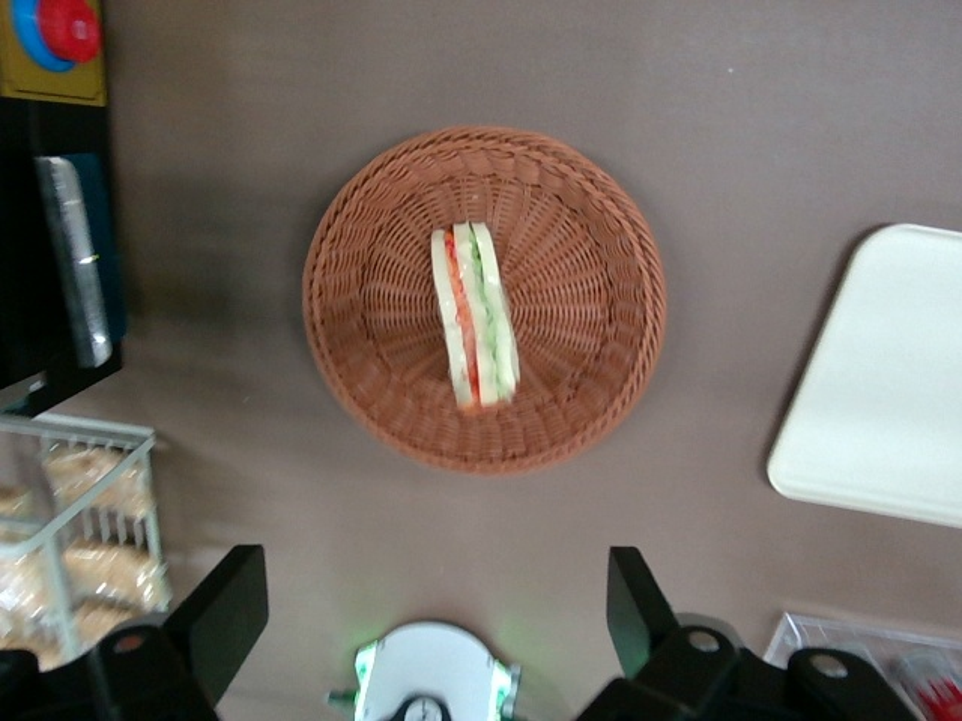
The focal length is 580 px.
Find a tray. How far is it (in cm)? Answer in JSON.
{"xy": [887, 376], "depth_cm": 51.5}
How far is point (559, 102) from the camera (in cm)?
45.5
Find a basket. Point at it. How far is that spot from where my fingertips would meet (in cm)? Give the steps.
Where the fingertips would meet: pixel (441, 555), depth ≈ 16.3 cm
Basket: pixel (353, 376), depth ≈ 52.0 cm
Forward = object depth - fingertip depth = 52.0 - 16.3 = 35.7 cm
Right of the fingertips ≈ -10.5 cm
Down from the fingertips ≈ -4.5 cm
Total distance = √(forward² + right² + down²) = √(35.7² + (-10.5)² + (-4.5)²) = 37.5 cm
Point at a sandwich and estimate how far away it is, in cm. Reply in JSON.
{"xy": [475, 316], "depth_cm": 43.7}
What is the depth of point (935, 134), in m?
0.44
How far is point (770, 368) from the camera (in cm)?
52.6
